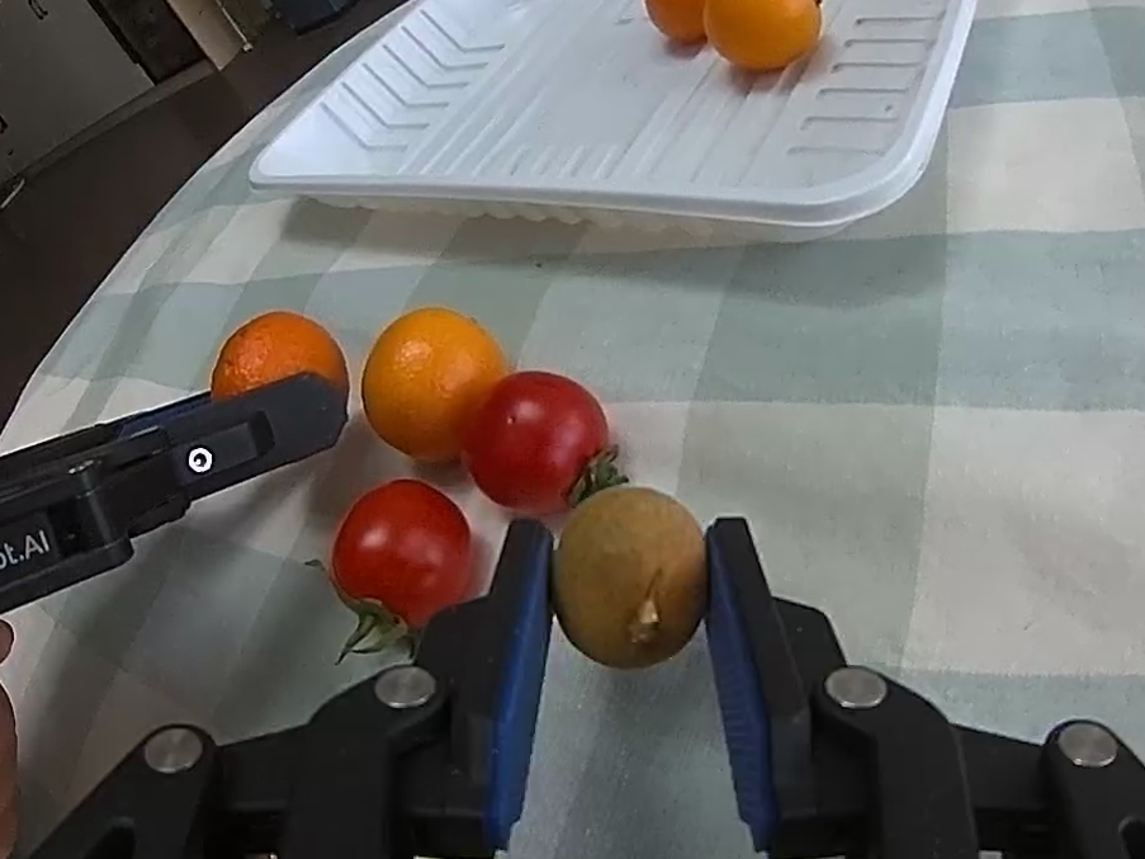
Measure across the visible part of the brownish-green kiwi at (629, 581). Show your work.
Real span: about 2.8 cm
Endpoints: (629, 485), (629, 669)
Apparent span = 669 - 485 = 184 px
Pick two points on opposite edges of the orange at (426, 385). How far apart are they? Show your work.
Real span: about 3.7 cm
Endpoints: (393, 448), (464, 315)
Apparent span = sqrt((464 - 393)^2 + (448 - 315)^2) = 151 px
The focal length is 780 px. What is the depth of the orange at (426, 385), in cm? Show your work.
Depth = focal length * real span / apparent span = 780 * 3.7 / 151 = 19.1 cm
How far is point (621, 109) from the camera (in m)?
0.271
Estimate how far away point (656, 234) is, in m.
0.218
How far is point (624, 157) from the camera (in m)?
0.248
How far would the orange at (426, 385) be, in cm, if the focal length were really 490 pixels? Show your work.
Depth = focal length * real span / apparent span = 490 * 3.7 / 151 = 12.0 cm
